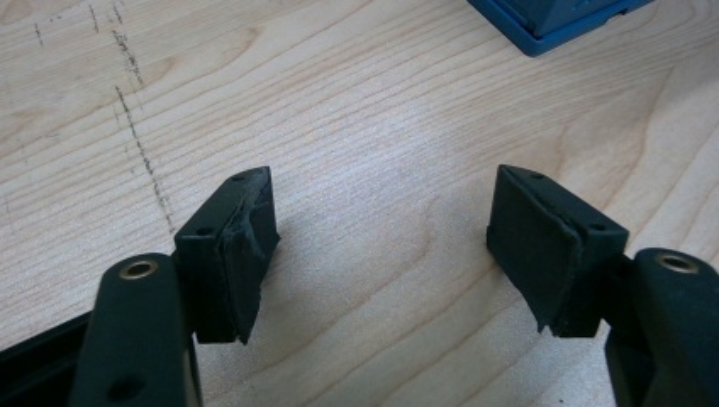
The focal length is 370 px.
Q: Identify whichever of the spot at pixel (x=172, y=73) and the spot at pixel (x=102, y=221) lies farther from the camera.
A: the spot at pixel (x=172, y=73)
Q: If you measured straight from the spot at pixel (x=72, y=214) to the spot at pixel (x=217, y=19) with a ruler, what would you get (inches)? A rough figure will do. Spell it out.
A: four inches
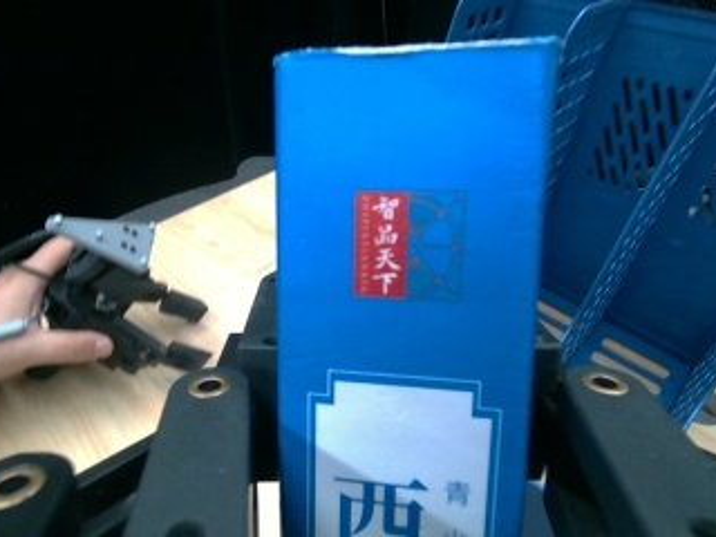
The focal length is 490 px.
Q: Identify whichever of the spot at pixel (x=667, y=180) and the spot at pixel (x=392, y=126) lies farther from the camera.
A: the spot at pixel (x=667, y=180)
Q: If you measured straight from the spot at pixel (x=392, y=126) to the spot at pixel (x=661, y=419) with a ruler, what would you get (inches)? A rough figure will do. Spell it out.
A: two inches
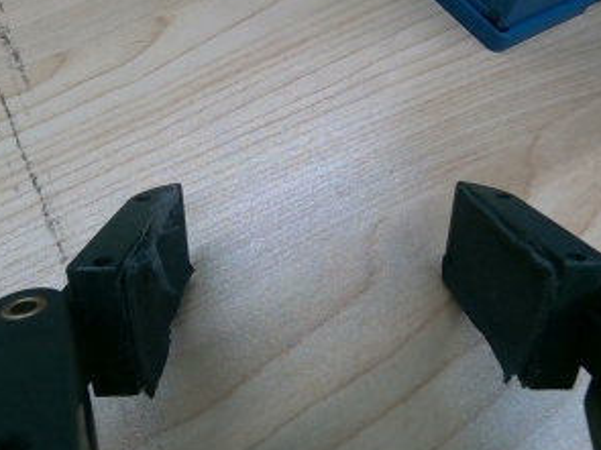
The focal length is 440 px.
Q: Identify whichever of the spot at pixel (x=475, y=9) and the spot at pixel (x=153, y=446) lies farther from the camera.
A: the spot at pixel (x=475, y=9)
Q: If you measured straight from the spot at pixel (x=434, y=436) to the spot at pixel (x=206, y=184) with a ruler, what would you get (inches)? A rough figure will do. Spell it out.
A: three inches
